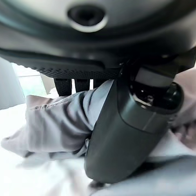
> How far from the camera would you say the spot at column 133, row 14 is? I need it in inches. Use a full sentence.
The camera is separated from the spot at column 133, row 14 by 2.0 inches.
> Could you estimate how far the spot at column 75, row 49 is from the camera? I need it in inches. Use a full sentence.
The spot at column 75, row 49 is at a depth of 2.3 inches.
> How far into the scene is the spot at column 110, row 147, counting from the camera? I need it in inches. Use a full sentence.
The image puts the spot at column 110, row 147 at a depth of 2.8 inches.
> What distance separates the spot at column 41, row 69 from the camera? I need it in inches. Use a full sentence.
The camera is separated from the spot at column 41, row 69 by 3.1 inches.
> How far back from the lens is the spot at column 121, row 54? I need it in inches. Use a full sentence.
Looking through the camera, the spot at column 121, row 54 is about 2.5 inches away.
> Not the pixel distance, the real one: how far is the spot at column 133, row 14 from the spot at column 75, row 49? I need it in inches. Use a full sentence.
In the real scene, the spot at column 133, row 14 and the spot at column 75, row 49 are separated by 1.1 inches, point to point.
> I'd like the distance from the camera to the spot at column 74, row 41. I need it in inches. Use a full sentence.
The spot at column 74, row 41 appears at a camera distance of 2.2 inches.
